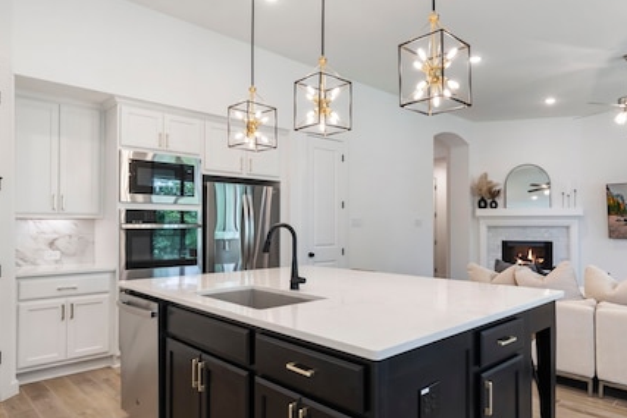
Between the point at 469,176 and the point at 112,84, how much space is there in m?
5.89

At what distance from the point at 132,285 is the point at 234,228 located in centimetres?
177

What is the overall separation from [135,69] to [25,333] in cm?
230

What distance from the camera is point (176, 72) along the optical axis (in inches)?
170

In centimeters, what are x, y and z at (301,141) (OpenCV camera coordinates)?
(-11, -74, 512)

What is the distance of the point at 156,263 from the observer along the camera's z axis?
4.06m

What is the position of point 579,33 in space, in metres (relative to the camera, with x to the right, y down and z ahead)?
(2.59, -1.71, 4.20)

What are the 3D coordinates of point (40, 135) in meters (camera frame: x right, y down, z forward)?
(-2.22, -0.58, 3.99)

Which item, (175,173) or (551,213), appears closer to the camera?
(175,173)

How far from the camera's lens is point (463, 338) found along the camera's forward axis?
157 cm

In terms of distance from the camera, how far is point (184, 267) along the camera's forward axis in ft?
13.8

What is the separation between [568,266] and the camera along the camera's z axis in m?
3.15

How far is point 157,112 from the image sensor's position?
4192 mm

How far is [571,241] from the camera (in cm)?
689

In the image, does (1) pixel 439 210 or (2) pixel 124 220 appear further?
(1) pixel 439 210

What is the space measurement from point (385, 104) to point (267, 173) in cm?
229

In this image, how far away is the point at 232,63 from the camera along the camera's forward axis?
15.4 feet

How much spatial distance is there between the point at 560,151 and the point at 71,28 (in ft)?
22.9

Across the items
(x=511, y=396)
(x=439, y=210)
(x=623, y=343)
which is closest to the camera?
(x=511, y=396)

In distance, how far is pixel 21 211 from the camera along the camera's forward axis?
12.6 ft

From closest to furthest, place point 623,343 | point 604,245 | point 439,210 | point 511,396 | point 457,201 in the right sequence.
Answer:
point 511,396 < point 623,343 < point 604,245 < point 457,201 < point 439,210

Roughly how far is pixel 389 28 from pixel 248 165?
6.29 ft

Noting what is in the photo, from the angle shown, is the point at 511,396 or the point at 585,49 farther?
the point at 585,49
